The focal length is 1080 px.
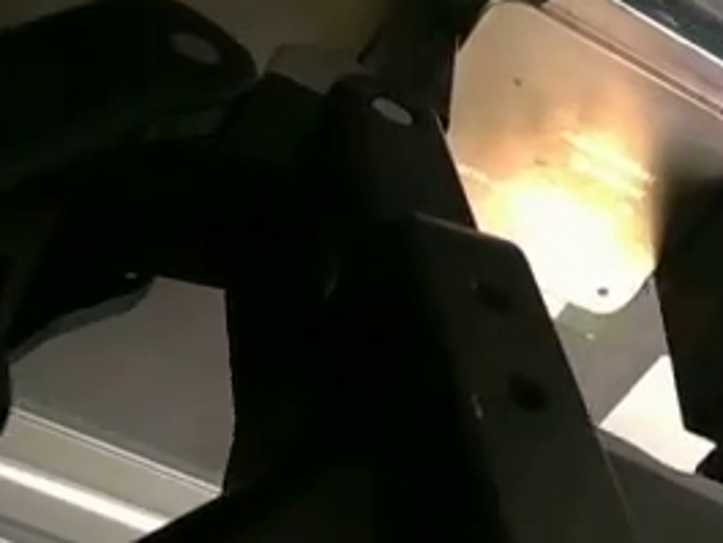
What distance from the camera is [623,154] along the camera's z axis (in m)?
0.140

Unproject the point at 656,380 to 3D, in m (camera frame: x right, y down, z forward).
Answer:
(0.056, 0.021, 0.202)

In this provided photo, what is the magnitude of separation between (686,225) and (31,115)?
8.9cm

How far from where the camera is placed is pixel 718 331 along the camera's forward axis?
5.19 inches

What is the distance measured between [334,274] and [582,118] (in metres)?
0.054

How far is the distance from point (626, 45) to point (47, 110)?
0.243 feet

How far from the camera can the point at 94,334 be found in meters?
0.202

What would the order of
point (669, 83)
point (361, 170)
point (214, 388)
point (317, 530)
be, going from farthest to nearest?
point (214, 388)
point (669, 83)
point (361, 170)
point (317, 530)

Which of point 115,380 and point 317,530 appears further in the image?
point 115,380

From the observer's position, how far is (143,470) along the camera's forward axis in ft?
0.761

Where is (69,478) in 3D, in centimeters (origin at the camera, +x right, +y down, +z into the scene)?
(-5.8, 4.1, 23.6)

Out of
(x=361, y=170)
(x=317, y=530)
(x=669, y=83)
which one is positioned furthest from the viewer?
(x=669, y=83)

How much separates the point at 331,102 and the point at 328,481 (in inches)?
1.96

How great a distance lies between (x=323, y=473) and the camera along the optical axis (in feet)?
0.262

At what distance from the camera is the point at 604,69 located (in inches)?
5.31

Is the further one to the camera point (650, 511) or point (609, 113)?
point (609, 113)

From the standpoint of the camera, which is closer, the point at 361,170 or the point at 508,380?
the point at 508,380

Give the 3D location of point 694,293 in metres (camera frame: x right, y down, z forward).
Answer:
(0.044, 0.003, 0.140)

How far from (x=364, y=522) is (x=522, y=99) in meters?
0.074

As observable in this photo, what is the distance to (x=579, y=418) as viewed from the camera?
8.0 centimetres

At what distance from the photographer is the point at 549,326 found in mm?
88

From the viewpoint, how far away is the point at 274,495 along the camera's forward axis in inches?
3.03

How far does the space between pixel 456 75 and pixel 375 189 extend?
0.042 m
